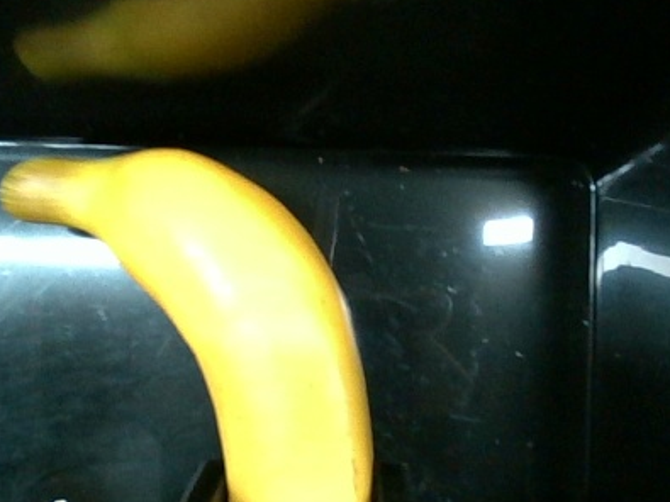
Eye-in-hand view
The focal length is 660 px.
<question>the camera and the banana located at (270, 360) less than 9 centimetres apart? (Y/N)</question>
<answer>N.</answer>
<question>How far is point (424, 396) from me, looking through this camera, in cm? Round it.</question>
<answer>18 centimetres.</answer>
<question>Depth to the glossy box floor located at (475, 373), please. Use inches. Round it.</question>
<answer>7 inches.</answer>
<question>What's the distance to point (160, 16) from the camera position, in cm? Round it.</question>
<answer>12 centimetres.</answer>
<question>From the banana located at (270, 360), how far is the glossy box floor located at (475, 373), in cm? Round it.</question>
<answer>7 centimetres.</answer>
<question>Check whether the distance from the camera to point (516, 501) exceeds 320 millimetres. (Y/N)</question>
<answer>N.</answer>
